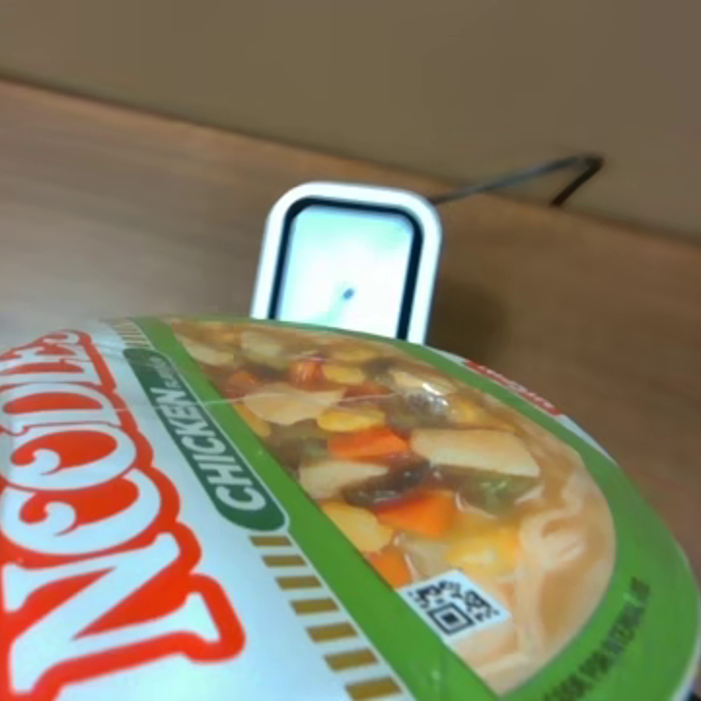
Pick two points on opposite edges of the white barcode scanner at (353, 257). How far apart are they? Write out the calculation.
Real size ≈ 8.9 cm
Endpoints: (263, 243), (434, 270)
Size in pixels = √((434 − 263)² + (270 − 243)²) = 173 px
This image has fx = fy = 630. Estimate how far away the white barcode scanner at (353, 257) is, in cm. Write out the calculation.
Depth = focal length × real size ÷ size in pixels = 630 × 8.9 ÷ 173 = 32.4 cm
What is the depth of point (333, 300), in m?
0.33
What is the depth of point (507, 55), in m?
0.32
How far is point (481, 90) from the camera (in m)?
0.35
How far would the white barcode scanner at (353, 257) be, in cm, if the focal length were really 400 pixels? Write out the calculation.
Depth = focal length × real size ÷ size in pixels = 400 × 8.9 ÷ 173 = 20.6 cm
